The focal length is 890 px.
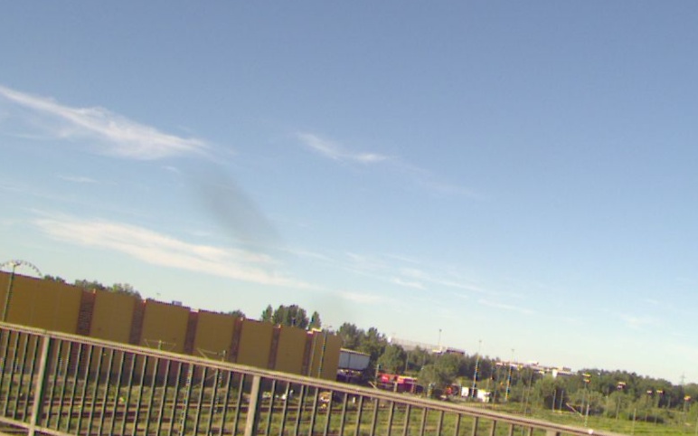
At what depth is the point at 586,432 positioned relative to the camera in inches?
209

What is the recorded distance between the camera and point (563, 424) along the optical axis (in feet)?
17.8

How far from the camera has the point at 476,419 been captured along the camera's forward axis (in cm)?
574

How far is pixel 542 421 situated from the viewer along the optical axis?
216 inches

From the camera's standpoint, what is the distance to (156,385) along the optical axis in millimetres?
7576

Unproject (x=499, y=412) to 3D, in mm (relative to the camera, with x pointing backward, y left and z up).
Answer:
(-5650, -983, -1218)

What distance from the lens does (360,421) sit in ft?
20.8

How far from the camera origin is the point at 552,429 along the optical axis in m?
5.47

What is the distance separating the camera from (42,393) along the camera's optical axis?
8.28 m

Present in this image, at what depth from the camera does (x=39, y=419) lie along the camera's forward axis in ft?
27.1
